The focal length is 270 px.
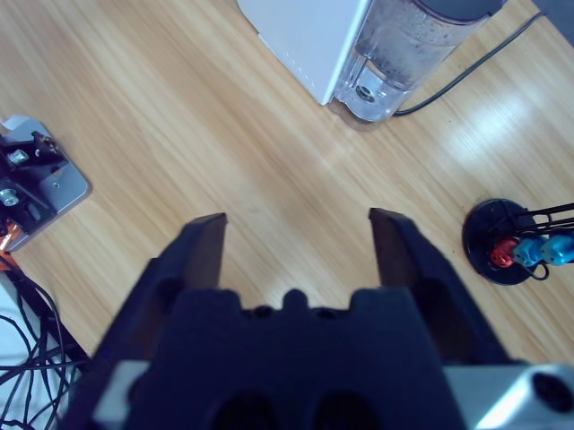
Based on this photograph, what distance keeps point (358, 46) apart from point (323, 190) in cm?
14.8

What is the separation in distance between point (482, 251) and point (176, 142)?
1.291 feet

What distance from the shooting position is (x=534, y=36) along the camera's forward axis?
400 mm

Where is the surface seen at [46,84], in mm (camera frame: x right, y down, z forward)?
(-291, -168, 301)

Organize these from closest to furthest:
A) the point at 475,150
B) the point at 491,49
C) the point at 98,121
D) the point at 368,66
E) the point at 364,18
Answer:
the point at 364,18 → the point at 368,66 → the point at 98,121 → the point at 475,150 → the point at 491,49

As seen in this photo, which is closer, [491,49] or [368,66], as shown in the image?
[368,66]

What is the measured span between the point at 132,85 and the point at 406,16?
0.986ft

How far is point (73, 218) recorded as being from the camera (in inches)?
11.24

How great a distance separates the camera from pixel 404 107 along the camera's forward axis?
0.354 m

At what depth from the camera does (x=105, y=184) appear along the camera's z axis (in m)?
0.294

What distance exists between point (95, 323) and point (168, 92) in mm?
271

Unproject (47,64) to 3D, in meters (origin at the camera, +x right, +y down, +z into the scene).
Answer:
(-0.295, -0.194, 0.304)

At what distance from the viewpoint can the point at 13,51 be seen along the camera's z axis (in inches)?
11.84

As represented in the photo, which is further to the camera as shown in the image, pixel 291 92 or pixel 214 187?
pixel 291 92

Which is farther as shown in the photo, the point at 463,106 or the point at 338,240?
the point at 463,106

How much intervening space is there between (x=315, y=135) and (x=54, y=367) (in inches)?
14.64

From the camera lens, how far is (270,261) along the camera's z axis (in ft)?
1.004

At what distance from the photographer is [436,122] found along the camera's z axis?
1.172 ft

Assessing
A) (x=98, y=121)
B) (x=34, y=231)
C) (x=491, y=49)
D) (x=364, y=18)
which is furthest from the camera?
(x=491, y=49)

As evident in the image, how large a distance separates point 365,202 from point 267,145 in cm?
13.9

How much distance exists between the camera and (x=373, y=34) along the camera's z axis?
0.220 meters

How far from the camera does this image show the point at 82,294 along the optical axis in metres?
0.277

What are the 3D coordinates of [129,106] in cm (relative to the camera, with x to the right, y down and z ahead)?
(-19.3, -14.3, 30.9)
